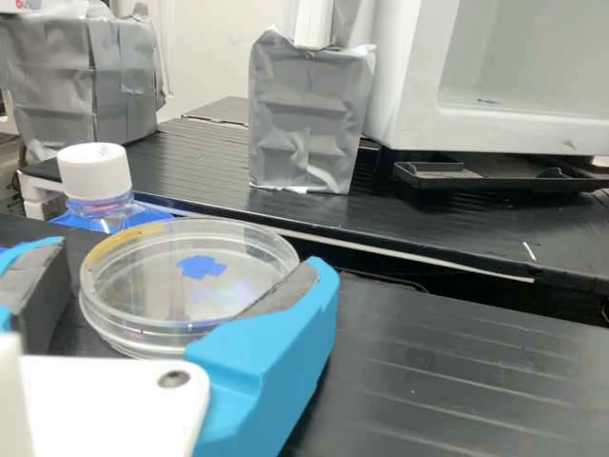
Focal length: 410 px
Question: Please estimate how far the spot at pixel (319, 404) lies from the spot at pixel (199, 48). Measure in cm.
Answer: Close to 107.9 cm.

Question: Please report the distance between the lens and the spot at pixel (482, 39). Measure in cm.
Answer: Approximately 64.1 cm.

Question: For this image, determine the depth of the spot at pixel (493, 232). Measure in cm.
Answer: Its depth is about 31.0 cm.

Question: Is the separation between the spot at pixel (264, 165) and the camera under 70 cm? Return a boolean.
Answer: true

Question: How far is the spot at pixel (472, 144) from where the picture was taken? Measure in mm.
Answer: 373 mm, roughly.

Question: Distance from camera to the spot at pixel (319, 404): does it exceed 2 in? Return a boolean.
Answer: true

